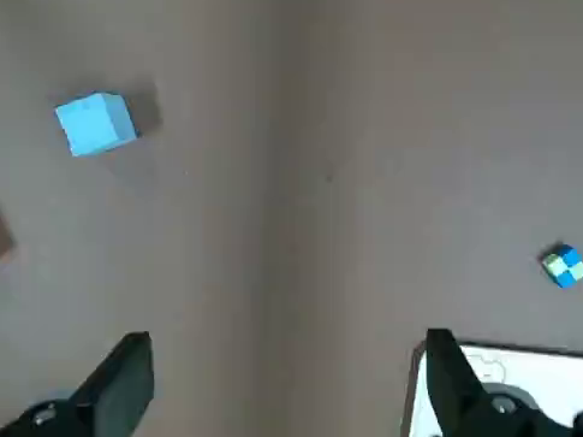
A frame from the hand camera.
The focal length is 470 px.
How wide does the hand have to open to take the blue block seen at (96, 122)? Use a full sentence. Width-wise, the blue block seen at (96, 122) comes in at 7.6cm.
